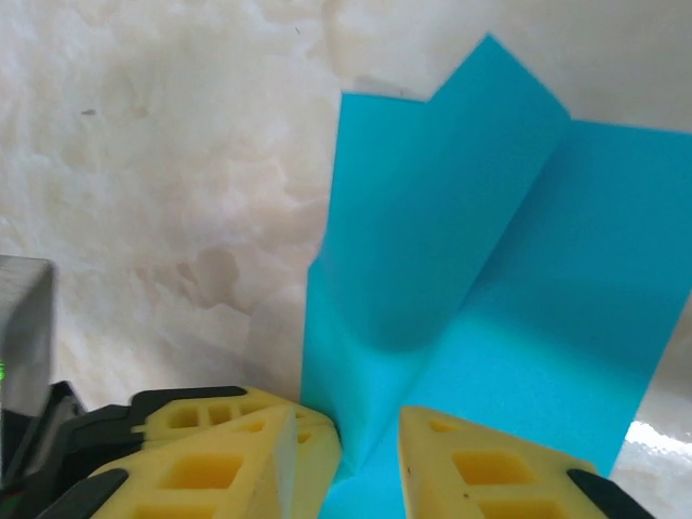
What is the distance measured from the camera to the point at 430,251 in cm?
11.7

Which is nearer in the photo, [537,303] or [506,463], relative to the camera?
[506,463]

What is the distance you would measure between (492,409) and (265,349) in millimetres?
88

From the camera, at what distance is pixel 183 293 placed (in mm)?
191

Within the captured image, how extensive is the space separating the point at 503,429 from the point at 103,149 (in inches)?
8.15

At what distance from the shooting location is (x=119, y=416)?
0.137 meters

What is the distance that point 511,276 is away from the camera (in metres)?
0.108

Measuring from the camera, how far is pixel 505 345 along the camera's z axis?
0.370ft

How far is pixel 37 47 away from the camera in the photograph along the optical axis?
21.4 centimetres

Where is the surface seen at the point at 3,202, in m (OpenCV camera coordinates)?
(-0.233, -0.042, 0.285)

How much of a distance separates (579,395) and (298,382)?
95 millimetres

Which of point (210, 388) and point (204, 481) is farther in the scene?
point (210, 388)

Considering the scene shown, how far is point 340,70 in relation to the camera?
123 mm

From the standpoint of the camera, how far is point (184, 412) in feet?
0.466

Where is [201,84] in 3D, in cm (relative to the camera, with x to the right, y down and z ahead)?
(-5.3, -6.6, 15.5)

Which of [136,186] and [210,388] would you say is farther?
[136,186]

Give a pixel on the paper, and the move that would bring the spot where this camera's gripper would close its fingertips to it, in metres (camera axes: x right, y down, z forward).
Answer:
(487, 271), offset (0.036, -0.033, 0.018)

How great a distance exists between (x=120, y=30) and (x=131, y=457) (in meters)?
0.177
